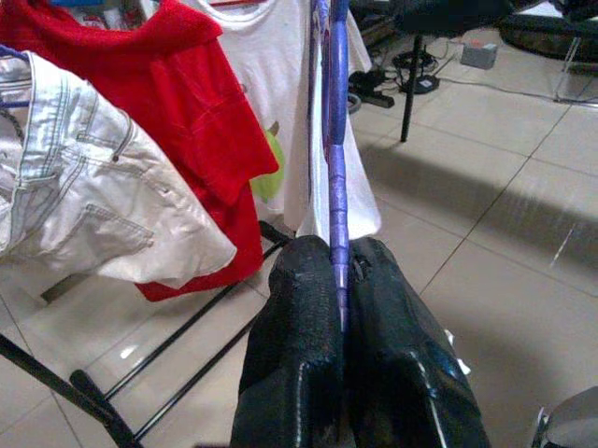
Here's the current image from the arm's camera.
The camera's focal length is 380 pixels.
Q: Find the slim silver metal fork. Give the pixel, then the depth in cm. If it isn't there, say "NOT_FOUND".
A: NOT_FOUND
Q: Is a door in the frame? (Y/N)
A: N
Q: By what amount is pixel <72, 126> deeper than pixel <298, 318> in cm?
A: 38.3 centimeters
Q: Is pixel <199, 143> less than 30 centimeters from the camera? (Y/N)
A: N
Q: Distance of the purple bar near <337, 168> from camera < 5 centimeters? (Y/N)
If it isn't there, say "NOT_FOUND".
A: N
